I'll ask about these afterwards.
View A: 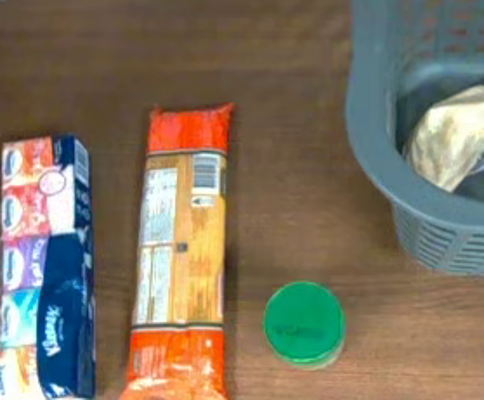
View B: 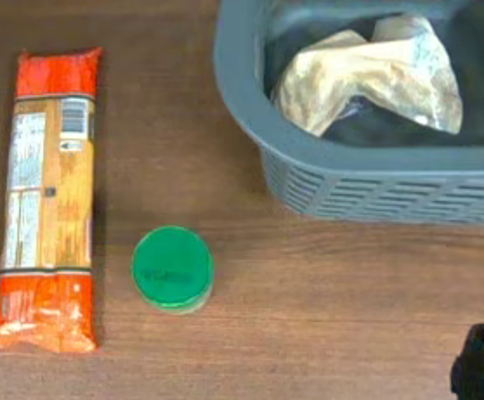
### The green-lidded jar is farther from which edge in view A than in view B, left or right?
Left

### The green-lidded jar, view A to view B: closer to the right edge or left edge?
Left edge

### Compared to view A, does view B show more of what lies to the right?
Yes

